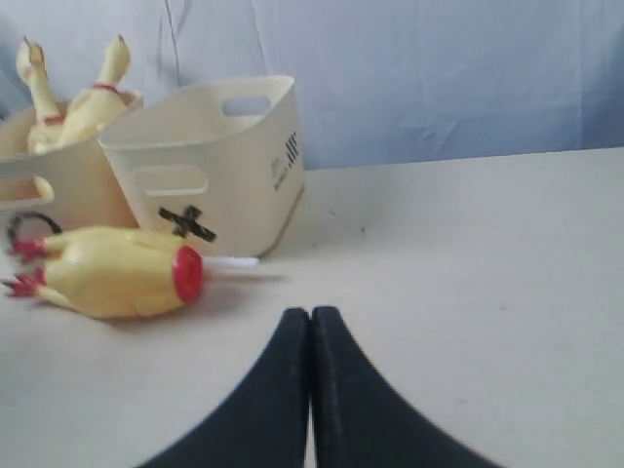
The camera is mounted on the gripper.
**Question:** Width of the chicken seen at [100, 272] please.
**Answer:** 9 cm

